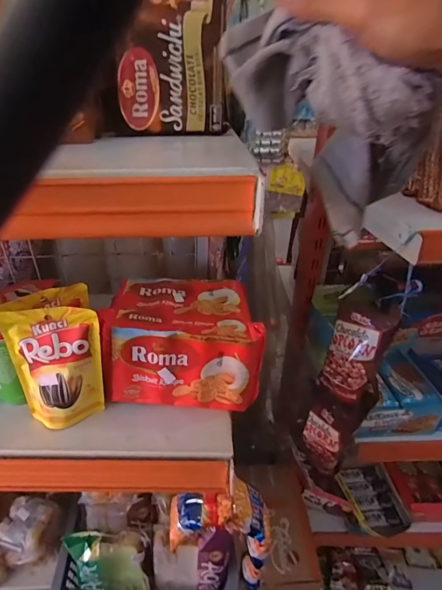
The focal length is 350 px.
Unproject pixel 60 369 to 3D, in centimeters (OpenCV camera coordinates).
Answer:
(-17.3, 8.0, 36.6)

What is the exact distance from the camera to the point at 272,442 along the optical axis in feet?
3.23

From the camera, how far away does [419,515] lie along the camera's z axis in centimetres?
86.9

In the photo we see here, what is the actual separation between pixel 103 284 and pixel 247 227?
1.707 feet

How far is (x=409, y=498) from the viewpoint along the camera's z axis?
2.988 ft

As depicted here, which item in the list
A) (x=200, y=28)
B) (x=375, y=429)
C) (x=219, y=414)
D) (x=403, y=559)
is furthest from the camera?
(x=403, y=559)

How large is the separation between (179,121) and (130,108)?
0.152 ft

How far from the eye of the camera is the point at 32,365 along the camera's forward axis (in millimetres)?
365

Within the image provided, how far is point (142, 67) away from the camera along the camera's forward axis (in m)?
0.32

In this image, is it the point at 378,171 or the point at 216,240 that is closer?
the point at 378,171

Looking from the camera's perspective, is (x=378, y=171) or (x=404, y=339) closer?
(x=378, y=171)

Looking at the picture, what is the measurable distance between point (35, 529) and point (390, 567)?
112.0 centimetres

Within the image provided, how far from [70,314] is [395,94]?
0.32 metres

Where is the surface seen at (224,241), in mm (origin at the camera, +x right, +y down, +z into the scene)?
(3, -77, 516)

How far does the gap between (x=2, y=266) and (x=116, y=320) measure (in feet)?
1.23

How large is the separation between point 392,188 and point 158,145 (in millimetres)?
208

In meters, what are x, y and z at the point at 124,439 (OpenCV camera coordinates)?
(-0.110, 0.164, 0.389)

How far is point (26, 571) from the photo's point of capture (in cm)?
51.5

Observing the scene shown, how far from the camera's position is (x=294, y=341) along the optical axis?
908mm

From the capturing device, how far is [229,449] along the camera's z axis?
38.8 cm

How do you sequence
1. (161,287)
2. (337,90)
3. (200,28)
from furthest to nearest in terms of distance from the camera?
(161,287)
(200,28)
(337,90)

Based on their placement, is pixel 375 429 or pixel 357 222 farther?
pixel 375 429

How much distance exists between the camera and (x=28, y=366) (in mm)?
367
